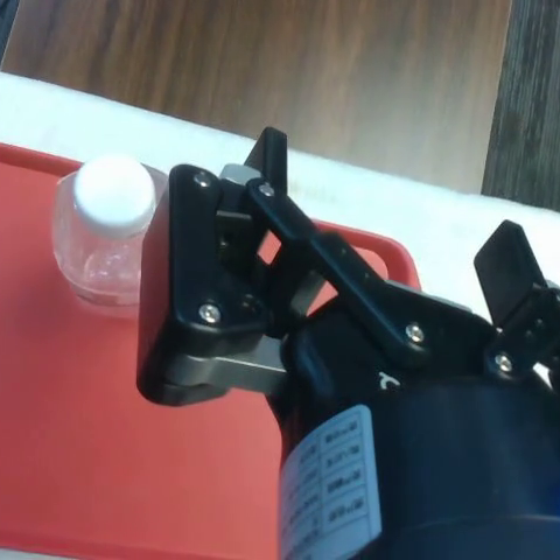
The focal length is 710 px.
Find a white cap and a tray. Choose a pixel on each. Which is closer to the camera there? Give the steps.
White cap: pixel (114, 187), depth ≈ 28.8 cm
Tray: pixel (51, 461), depth ≈ 47.9 cm
Compare the depths: 28.8 < 47.9
Closer: white cap
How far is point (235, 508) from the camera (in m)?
0.501
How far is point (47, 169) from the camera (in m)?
0.504
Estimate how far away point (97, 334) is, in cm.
49.9
